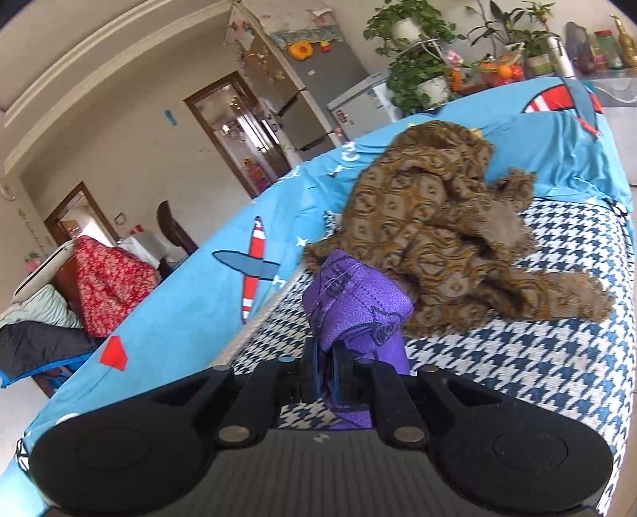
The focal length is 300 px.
Tell me how far into the scene pixel 478,131 sits, measured from the camera. I need it in cm. around 36.9 cm
What's the z-distance of pixel 178,106 from the camera? I need it in cm. around 328.4 cm
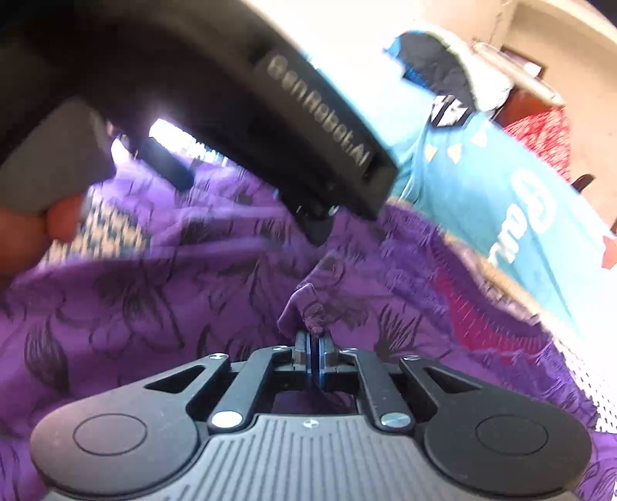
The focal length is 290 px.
Tell me how far into the scene pixel 462,403 sits, measured from the camera. I need it in cm. around 5.6 cm
What's the z-distance of pixel 188,264 from the camera? I need it in cm. around 17.0 cm
